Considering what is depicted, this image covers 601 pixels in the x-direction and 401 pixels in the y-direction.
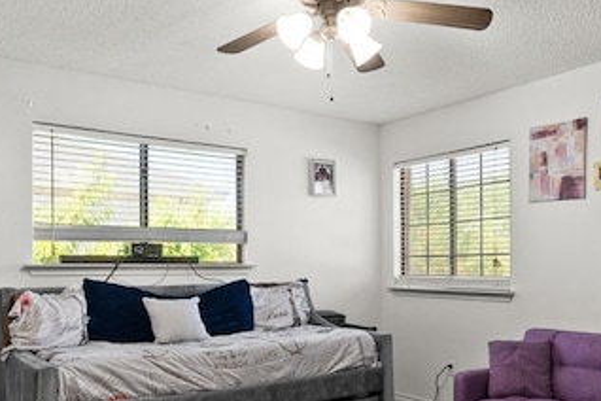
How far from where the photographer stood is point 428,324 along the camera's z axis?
16.1ft

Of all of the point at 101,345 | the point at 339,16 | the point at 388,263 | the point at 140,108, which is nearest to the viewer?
the point at 339,16

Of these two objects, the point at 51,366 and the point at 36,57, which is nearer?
the point at 51,366

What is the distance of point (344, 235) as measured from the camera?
530cm

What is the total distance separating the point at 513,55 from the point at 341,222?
80.5 inches

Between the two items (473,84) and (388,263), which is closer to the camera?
(473,84)

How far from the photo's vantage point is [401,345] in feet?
17.0

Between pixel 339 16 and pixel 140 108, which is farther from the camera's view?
pixel 140 108

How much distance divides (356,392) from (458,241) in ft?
5.48

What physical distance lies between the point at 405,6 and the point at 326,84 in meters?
1.90

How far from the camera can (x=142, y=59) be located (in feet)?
12.9

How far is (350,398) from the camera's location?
12.5ft

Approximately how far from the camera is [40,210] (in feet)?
13.0

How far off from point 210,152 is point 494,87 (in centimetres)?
214

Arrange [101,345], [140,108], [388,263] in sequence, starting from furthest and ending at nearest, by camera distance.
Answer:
1. [388,263]
2. [140,108]
3. [101,345]

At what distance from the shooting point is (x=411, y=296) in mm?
5129

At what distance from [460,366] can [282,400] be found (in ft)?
5.76

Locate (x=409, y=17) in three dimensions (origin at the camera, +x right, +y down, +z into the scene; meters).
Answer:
(0.45, -0.73, 2.59)

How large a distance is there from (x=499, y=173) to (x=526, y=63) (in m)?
0.90

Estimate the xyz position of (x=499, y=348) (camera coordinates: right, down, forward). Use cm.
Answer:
(125, 93, 367)

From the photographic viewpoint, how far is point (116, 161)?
169 inches

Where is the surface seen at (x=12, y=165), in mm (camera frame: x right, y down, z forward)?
(-1770, -197, 3849)

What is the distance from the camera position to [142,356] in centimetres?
310
